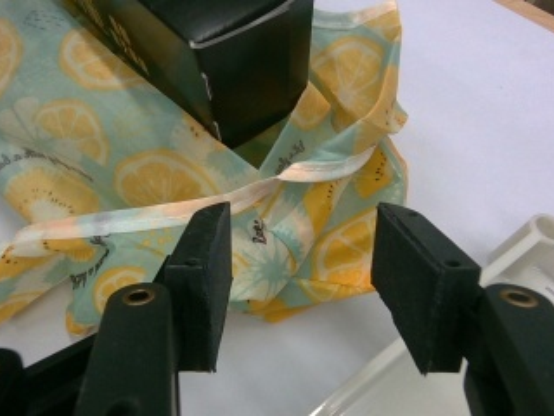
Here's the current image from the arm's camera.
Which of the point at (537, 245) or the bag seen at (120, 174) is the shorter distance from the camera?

The bag seen at (120, 174), I think.

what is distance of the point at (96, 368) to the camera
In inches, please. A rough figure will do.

Roughly 2 in from the viewpoint.

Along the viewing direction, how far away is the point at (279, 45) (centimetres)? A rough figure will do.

That's 12 cm.

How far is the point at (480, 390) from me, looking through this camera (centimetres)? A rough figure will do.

The point at (480, 390) sits about 7 cm away.

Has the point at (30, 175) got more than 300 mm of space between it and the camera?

no

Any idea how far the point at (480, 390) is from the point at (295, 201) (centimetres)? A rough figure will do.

Around 8 cm.

